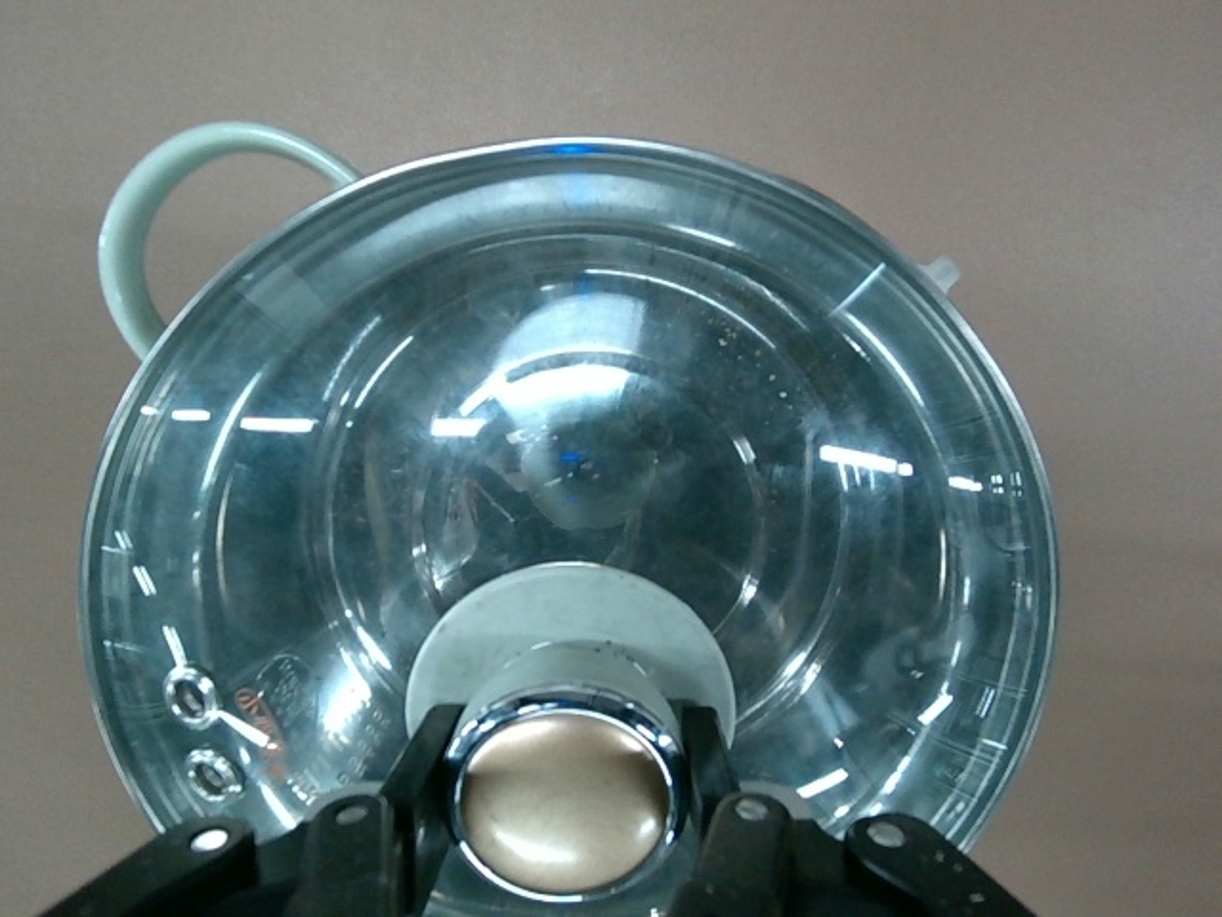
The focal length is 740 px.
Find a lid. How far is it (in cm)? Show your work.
Pixel: (638, 358)
Opposite edges: (97, 485), (1048, 495)
Apparent span = sqrt((1048 - 97)**2 + (495 - 485)**2) = 951 px
Physical span ~ 22.2 cm
Distance from the camera = focal length * physical span / apparent span = 740 * 22.2 / 951 = 17.3 cm
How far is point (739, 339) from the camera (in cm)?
17.1
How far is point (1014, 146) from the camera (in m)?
0.30
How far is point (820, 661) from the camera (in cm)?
18.2
